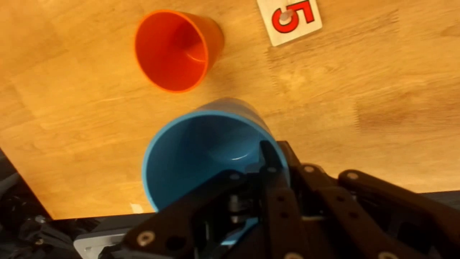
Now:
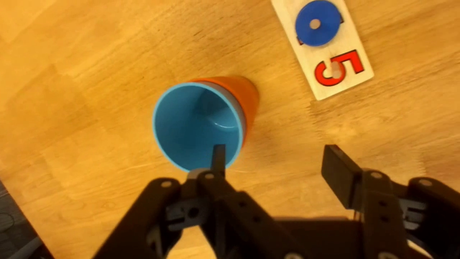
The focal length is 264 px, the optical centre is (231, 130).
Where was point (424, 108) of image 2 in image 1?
[362, 61]
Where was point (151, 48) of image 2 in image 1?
out of view
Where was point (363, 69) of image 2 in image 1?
[313, 20]
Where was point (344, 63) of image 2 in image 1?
[298, 12]
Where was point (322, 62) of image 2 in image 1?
[279, 9]
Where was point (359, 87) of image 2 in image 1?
[310, 38]
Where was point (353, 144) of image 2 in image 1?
[302, 90]
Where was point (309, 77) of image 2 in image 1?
[267, 23]
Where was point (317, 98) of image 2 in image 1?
[273, 44]
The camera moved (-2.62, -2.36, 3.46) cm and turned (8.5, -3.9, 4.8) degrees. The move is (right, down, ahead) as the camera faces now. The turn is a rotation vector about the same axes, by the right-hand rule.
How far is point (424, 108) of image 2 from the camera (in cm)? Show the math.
Same point in image 1: (362, 61)
Lens distortion: small
With the camera's turn undone = (362, 61) rotated by (-8.5, 3.9, -4.8) degrees = (376, 88)
Parallax in x = 376 - 424 = -48 px
Pixels from centre = 376 - 231 = 145 px
Depth = (focal length * move right - pixels from centre * move ahead) / parallax = (264 * (-2.62) - 145 * 3.46) / (-48) = (-691.68 - 501.7) / (-48) = -1193.38 / (-48) = 24.9 cm
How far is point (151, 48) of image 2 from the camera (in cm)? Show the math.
Same point in image 1: out of view, so can't triangulate
Estimated depth ~ 31.3 cm
